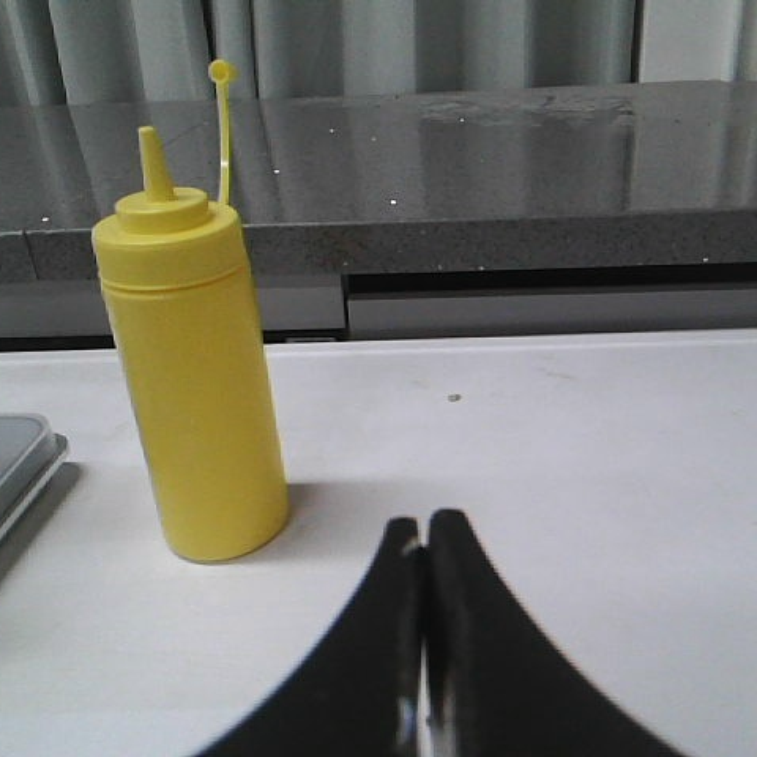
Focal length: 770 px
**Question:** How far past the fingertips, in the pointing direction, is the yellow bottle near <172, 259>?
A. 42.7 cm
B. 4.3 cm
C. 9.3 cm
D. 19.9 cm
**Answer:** D

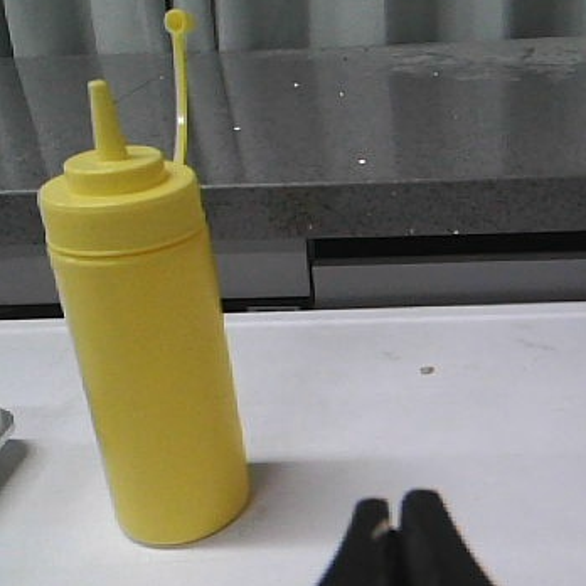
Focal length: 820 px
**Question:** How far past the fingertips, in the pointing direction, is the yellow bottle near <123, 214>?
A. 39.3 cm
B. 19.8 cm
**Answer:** B

